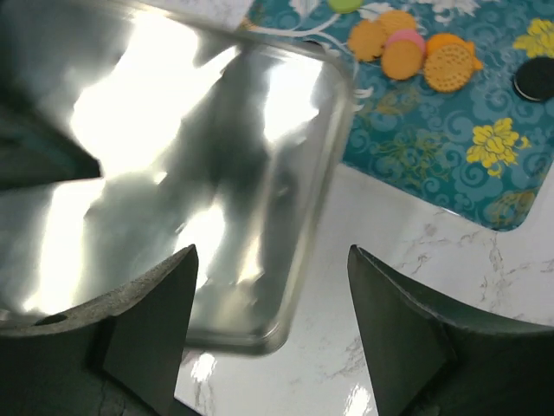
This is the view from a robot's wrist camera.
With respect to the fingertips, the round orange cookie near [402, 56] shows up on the right side of the frame.
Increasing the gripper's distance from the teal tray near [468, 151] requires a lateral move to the left.
